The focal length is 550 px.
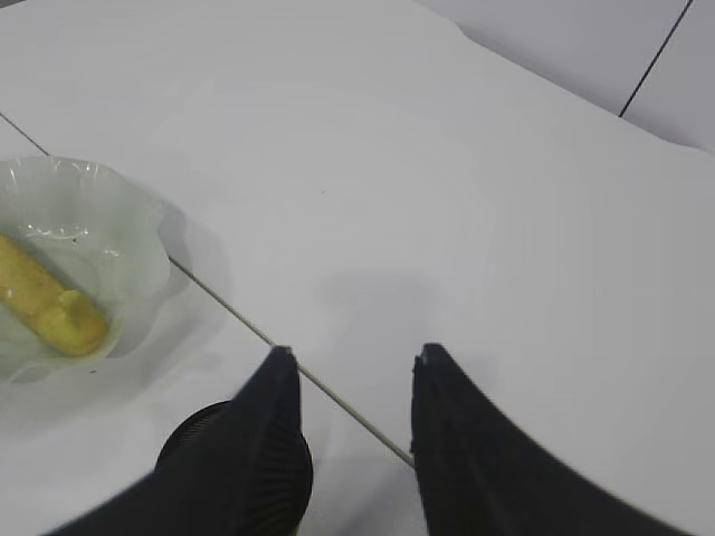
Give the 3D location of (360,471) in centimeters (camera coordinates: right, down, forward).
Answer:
(0.0, 15.9, 38.9)

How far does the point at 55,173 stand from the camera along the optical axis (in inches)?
18.12

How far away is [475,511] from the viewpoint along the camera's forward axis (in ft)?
0.223

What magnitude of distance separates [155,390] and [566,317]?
0.354 metres

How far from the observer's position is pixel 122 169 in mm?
547

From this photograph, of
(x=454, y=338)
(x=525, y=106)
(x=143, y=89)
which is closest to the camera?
(x=454, y=338)

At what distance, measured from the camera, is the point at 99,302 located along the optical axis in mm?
441

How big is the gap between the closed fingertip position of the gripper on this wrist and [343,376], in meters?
0.320

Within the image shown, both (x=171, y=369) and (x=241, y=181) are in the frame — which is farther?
(x=241, y=181)

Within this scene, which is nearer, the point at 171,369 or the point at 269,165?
the point at 171,369

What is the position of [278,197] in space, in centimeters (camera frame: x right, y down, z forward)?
(-8.1, -4.9, 55.2)

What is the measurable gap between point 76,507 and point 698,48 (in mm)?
773

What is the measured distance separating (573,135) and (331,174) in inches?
12.89

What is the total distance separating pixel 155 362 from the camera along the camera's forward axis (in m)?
0.419

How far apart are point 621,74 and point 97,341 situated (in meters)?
0.709

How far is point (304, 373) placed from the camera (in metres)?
0.430

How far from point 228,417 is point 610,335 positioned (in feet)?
1.570

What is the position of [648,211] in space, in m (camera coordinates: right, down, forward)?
(0.322, -0.039, 0.617)

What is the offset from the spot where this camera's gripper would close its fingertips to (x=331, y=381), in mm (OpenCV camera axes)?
(-21, 80, 306)

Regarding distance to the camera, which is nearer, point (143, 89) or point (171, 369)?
point (171, 369)

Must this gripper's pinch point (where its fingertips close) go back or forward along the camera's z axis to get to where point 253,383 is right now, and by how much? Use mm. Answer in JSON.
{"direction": "back", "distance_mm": 23}

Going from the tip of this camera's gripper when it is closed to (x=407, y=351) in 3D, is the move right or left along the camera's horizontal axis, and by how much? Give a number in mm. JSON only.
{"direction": "right", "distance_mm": 41}

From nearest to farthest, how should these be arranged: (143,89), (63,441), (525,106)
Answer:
(63,441) → (143,89) → (525,106)

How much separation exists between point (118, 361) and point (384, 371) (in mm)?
203

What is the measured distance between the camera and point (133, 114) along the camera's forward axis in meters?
0.603

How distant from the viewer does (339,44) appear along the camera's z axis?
0.768 m

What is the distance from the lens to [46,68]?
635 millimetres
